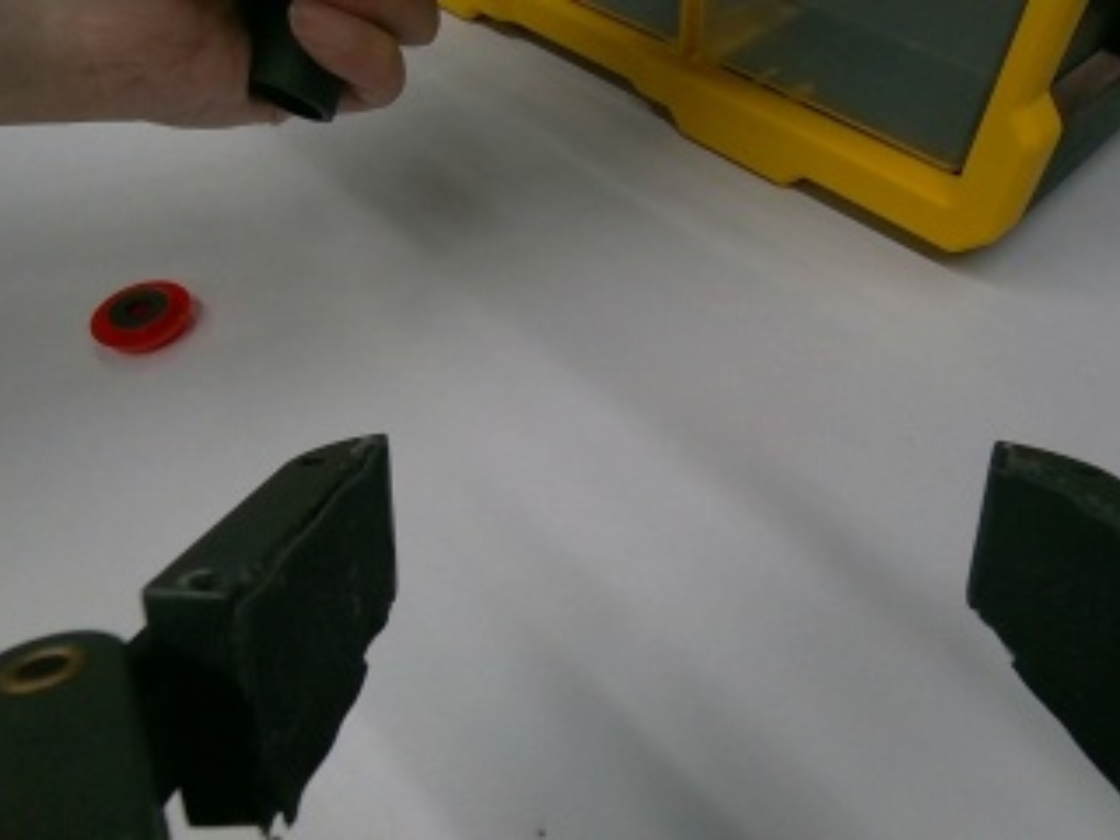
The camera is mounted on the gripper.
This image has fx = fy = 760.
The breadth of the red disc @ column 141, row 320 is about 3.0 centimetres.
